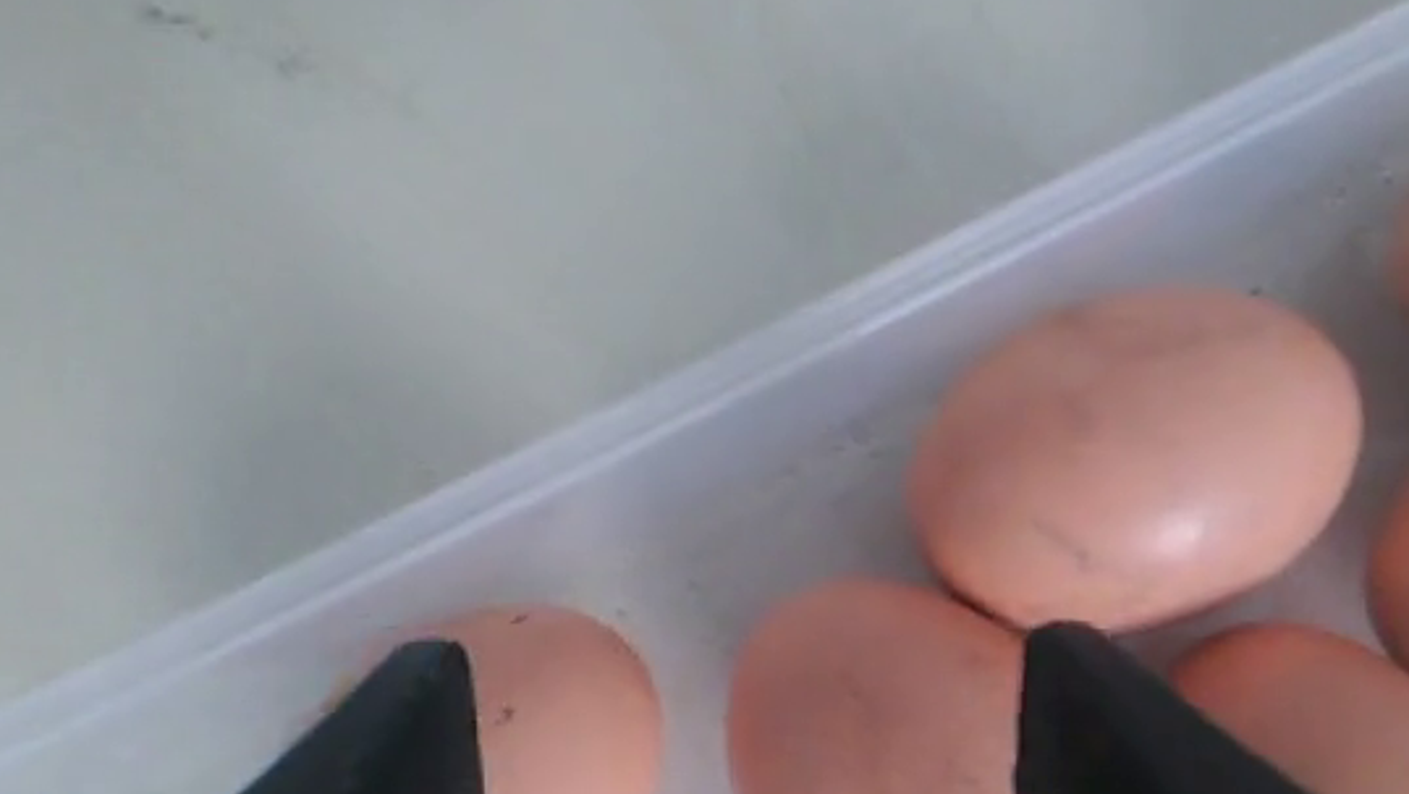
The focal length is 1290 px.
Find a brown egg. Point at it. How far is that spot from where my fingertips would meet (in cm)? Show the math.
Where the fingertips would meet: at (746, 734), depth: about 12.0 cm
Brown egg: at (1148, 452), depth: about 15.1 cm
Forward = object depth - fingertip depth = 15.1 - 12.0 = 3.1 cm
Right of the fingertips: about 4.7 cm
Down from the fingertips: about -2.4 cm
Straight-line distance = sqrt(forward^2 + right^2 + down^2) = sqrt(3.1^2 + 4.7^2 + (-2.4)^2) = 6.1 cm
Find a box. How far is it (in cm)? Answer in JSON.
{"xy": [742, 483], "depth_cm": 20.3}
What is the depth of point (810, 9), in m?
0.219
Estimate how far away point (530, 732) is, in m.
0.150
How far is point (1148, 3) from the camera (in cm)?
21.3
